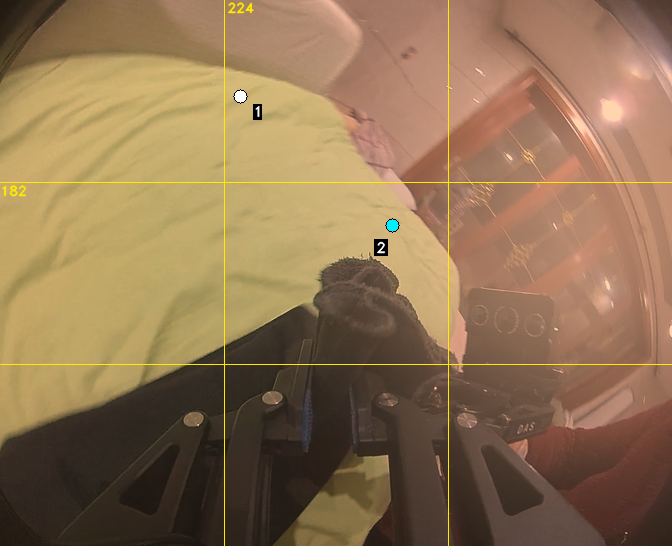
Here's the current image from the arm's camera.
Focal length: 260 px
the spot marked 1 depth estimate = 39 centimeters.
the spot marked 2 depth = 52 centimeters.
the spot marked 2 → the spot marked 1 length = 41 centimeters.
